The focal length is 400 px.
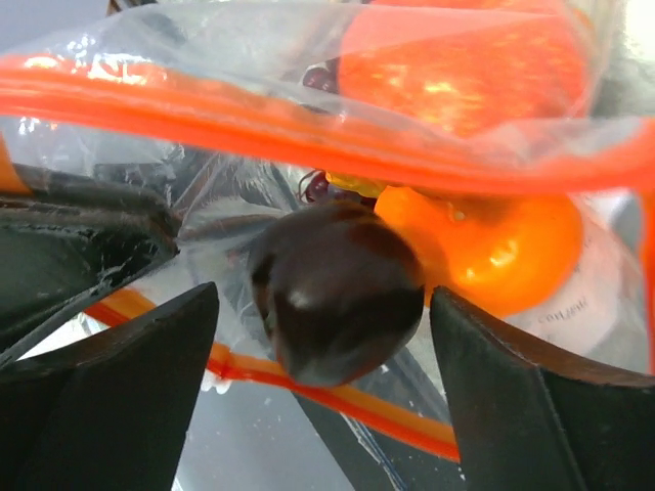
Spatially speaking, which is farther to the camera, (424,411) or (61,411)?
(424,411)

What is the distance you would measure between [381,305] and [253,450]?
0.41 m

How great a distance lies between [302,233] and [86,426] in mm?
84

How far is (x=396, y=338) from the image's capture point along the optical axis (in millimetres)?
139

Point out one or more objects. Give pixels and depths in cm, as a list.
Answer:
- plum [333,292]: 12.6 cm

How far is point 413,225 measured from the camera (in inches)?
6.75

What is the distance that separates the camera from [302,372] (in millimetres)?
134

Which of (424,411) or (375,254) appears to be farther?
(424,411)

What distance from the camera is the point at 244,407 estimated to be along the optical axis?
0.46 metres

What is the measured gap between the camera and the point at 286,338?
0.13 metres

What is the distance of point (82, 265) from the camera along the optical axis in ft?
0.28

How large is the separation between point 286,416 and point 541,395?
1.262 ft

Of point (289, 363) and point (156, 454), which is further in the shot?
point (289, 363)

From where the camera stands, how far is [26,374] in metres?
0.07

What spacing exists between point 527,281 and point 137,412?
0.461ft

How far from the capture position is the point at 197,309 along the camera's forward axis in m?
0.13

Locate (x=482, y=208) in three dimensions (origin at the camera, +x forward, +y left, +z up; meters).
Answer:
(0.167, -0.061, 0.015)

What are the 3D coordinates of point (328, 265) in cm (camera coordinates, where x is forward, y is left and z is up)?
(13.0, 0.2, -0.7)
